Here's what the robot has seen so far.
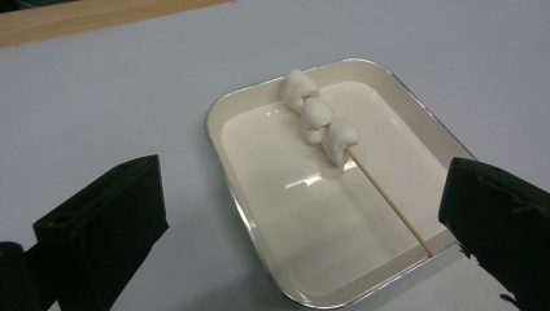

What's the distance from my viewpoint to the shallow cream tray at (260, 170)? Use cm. It's about 18.9 centimeters away.
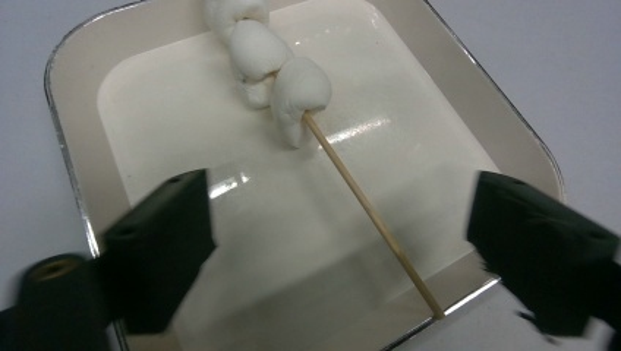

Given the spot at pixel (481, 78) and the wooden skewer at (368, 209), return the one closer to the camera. The wooden skewer at (368, 209) is the nearer one.
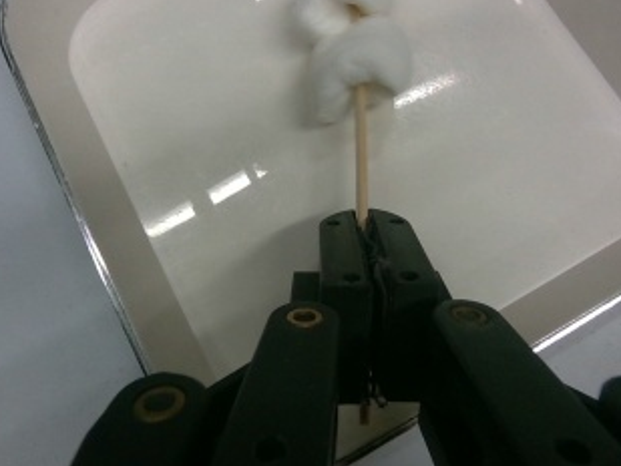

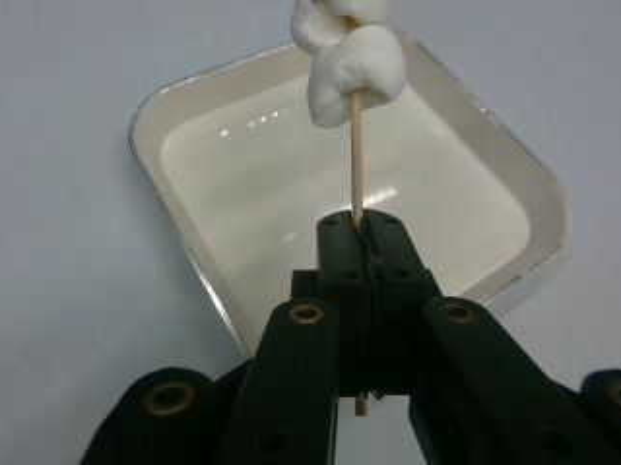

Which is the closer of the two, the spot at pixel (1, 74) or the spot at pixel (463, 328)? the spot at pixel (463, 328)
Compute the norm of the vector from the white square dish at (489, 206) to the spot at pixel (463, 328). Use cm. Roughly 14.0 centimeters in a straight line.
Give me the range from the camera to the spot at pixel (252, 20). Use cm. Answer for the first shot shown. The spot at pixel (252, 20) sits about 28.4 centimeters away.
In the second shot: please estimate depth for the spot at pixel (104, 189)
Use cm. Its depth is about 10.8 centimeters.
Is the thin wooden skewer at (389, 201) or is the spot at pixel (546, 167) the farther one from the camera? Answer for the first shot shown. The spot at pixel (546, 167).
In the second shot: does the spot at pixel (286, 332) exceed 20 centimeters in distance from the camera no
